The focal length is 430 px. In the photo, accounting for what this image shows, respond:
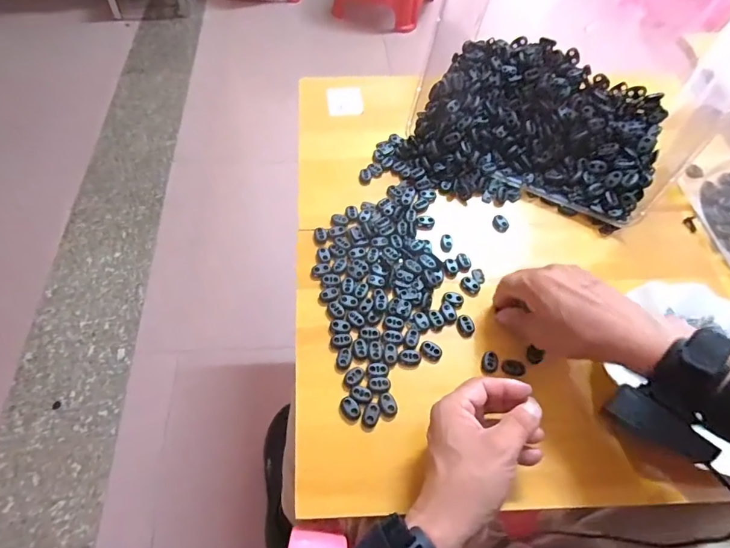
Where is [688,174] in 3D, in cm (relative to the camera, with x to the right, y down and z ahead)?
(40.8, -12.7, 58.1)

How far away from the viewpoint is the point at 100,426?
2.670ft

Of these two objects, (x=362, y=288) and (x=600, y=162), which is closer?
(x=362, y=288)

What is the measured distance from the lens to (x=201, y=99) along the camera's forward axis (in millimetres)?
1433

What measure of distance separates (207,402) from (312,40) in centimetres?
150.3

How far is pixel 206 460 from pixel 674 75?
982 mm

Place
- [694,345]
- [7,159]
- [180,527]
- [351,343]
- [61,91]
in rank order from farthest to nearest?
[61,91], [7,159], [180,527], [351,343], [694,345]

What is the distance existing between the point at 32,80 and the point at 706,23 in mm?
1900

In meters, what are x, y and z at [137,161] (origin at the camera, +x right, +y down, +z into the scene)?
(-0.654, -0.322, 1.172)

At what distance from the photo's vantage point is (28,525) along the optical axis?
0.70 meters

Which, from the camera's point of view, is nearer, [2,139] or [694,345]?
[694,345]

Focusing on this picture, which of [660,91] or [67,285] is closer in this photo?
[660,91]

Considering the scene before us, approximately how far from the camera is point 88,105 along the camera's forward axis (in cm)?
154.8

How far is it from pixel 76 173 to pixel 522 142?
62.47 inches

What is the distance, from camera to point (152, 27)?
1.62 metres

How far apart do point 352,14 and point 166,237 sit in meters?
1.28

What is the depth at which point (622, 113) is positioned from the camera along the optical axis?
559 mm

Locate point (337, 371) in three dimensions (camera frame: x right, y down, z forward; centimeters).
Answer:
(-2.8, 9.6, 41.7)

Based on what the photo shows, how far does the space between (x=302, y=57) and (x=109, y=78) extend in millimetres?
763

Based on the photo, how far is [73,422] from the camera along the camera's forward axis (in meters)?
0.82

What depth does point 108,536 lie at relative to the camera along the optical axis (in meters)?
0.71

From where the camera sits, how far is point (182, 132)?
127.3 centimetres

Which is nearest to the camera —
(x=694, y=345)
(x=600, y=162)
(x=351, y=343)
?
(x=694, y=345)
